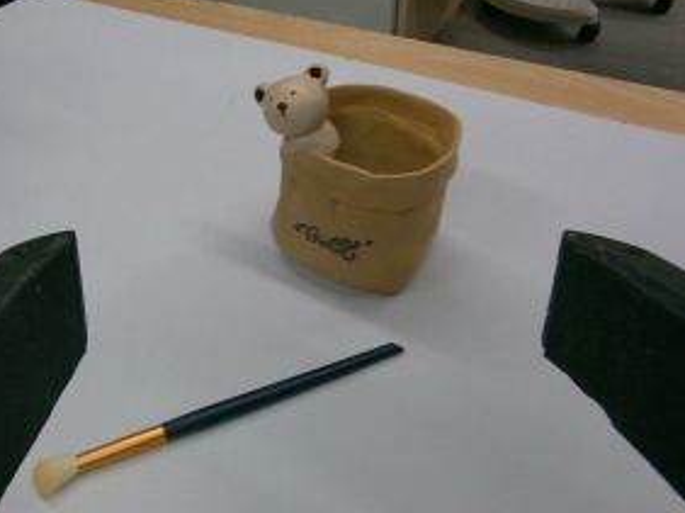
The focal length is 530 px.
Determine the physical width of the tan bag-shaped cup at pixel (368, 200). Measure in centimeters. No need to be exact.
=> about 7 centimetres
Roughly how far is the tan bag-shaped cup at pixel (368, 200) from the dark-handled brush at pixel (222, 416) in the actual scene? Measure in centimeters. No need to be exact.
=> about 11 centimetres
